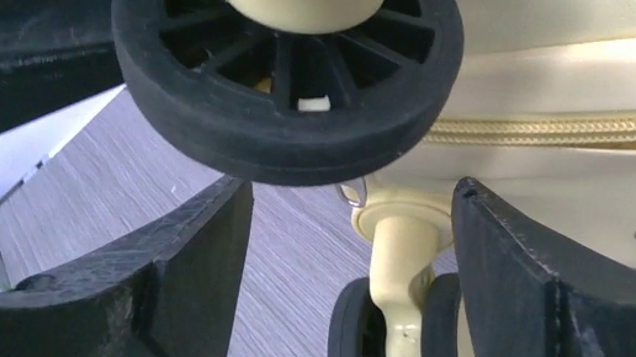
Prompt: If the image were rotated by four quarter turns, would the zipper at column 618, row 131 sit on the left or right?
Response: Right

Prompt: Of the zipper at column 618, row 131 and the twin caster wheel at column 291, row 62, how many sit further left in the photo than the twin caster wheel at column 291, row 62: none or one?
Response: None

